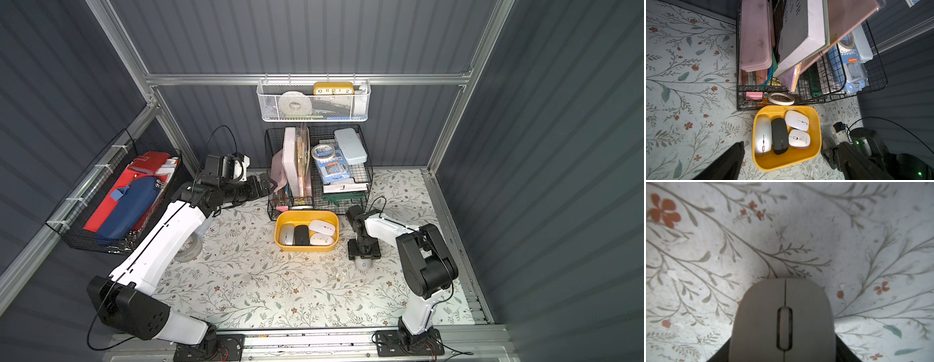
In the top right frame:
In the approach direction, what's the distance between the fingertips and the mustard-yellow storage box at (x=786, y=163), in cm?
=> 11.2 centimetres.
